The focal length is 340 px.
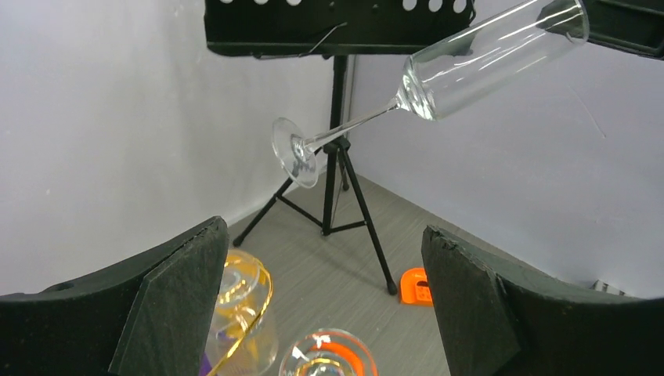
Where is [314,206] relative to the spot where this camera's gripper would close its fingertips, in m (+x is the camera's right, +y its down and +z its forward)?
(-0.043, 0.027, 0.736)

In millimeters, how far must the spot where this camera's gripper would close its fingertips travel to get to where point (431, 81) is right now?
170

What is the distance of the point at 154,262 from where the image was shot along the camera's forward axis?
0.304ft

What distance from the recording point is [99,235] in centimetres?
59.8

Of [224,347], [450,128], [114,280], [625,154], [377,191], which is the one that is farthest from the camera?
[377,191]

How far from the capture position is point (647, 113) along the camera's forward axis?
56.9cm

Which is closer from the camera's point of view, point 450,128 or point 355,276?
point 355,276

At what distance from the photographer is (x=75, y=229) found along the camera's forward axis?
0.56m

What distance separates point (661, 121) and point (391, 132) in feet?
1.77

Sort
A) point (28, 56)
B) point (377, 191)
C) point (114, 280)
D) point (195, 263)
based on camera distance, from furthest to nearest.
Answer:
point (377, 191) > point (28, 56) > point (195, 263) > point (114, 280)

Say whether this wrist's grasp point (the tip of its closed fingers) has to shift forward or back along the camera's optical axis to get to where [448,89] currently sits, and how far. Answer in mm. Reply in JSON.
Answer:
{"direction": "forward", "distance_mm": 111}

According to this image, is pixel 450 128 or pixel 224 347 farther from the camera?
pixel 450 128

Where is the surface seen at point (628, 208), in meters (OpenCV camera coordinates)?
(0.572, 0.038, 0.645)

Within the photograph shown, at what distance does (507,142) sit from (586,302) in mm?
772

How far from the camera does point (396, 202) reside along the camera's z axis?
3.028ft

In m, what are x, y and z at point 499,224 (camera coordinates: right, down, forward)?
(0.415, 0.087, 0.830)

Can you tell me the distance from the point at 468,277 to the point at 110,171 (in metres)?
0.63

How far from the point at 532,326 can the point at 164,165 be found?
0.68 metres

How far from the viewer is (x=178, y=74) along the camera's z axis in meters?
0.59

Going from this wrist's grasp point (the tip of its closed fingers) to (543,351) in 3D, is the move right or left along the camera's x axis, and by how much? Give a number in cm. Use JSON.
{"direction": "right", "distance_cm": 4.5}

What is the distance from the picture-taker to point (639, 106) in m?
0.57

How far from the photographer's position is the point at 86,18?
1.500 feet

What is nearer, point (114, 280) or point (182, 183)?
point (114, 280)

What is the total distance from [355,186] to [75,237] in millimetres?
494

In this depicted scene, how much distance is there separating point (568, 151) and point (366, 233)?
1.488ft

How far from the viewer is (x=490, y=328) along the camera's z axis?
0.284 ft

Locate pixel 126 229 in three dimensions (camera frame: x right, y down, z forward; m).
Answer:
(-0.388, 0.077, 0.633)
